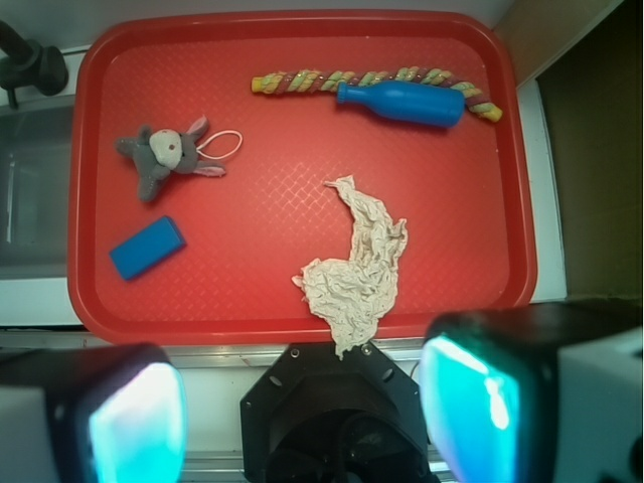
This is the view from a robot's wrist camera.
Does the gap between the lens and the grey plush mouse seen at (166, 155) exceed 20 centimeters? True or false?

True.

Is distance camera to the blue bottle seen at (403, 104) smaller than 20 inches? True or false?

True.

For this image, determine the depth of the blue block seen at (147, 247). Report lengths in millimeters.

277 millimeters.

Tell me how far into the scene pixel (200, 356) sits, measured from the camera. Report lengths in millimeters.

281 millimeters.

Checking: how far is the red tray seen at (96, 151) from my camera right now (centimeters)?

28.9 centimeters.

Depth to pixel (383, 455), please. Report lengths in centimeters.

19.5 centimeters.

